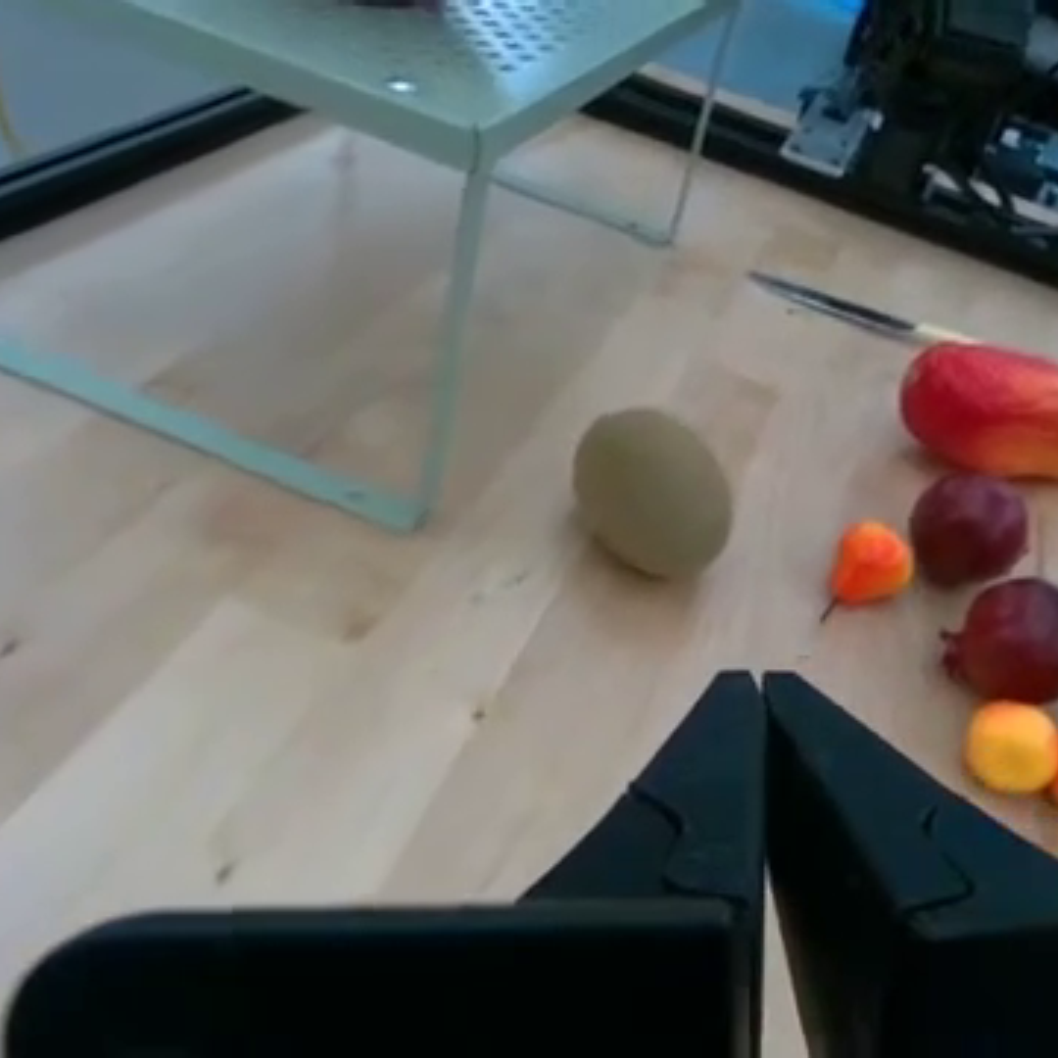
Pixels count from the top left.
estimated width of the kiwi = 6 centimetres
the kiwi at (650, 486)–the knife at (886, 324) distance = 29 centimetres
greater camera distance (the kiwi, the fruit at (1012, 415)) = the fruit
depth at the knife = 57 centimetres
